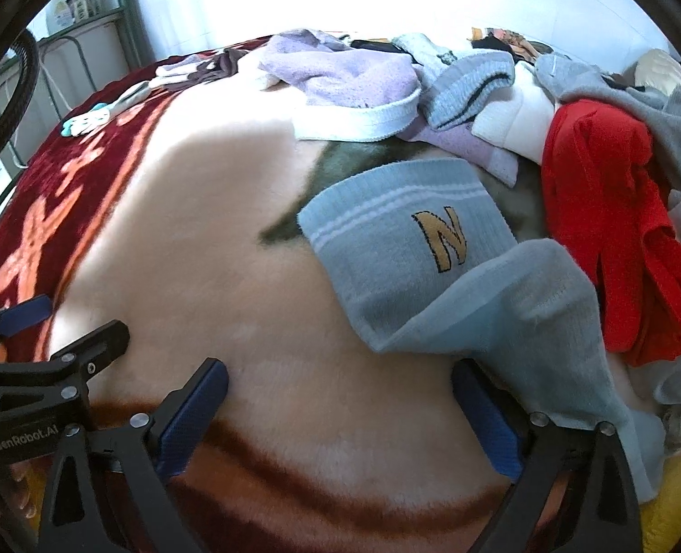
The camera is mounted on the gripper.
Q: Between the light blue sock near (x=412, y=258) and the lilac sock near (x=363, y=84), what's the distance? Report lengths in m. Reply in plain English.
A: From the light blue sock near (x=412, y=258) to the lilac sock near (x=363, y=84) it is 0.099 m.
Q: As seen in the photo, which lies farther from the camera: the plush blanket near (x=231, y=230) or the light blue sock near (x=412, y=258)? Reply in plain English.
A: Out of the plush blanket near (x=231, y=230) and the light blue sock near (x=412, y=258), the one further from the camera is the plush blanket.
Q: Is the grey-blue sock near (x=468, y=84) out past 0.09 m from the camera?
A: yes
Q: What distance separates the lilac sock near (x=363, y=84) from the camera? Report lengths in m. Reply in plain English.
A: Looking through the camera, the lilac sock near (x=363, y=84) is about 0.125 m away.
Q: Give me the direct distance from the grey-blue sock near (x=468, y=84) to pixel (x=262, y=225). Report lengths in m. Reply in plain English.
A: The distance of the grey-blue sock near (x=468, y=84) from pixel (x=262, y=225) is about 0.143 m.
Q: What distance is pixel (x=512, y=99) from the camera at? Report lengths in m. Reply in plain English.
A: Pixel (x=512, y=99) is at a depth of 0.131 m.
